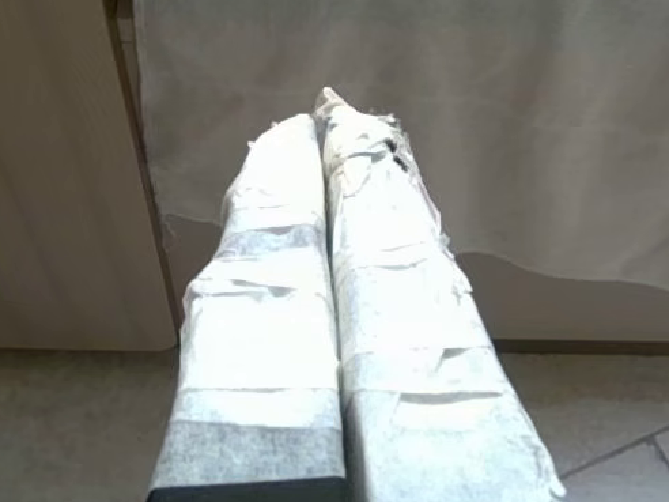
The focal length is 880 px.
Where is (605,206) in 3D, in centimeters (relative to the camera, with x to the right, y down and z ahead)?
(15.0, -2.6, 50.1)

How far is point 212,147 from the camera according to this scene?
43.9cm

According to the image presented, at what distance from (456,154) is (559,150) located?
0.052 m

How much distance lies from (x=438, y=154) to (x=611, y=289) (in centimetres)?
22.3

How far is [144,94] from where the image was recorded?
0.408 metres

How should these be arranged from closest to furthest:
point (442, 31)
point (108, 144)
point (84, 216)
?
point (442, 31)
point (108, 144)
point (84, 216)

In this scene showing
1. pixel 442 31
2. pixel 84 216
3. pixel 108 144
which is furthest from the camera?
pixel 84 216

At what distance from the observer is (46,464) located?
686mm

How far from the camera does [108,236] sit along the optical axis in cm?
51.7

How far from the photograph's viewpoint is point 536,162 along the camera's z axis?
46.2 cm

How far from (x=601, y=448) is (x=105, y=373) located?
408mm

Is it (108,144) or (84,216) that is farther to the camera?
(84,216)

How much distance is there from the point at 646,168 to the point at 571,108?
7.3cm

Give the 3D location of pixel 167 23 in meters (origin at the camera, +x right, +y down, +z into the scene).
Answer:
(-0.074, -0.100, 0.370)

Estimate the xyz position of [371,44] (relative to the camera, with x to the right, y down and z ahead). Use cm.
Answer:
(1.6, -9.2, 38.5)

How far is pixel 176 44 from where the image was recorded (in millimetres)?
379

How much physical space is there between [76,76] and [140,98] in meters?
0.038

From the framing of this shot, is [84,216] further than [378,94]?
Yes

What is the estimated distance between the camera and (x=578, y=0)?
0.365 m

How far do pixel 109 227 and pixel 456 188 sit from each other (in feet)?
0.663

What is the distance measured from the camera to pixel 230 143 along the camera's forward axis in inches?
17.15

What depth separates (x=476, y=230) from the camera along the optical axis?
0.526m
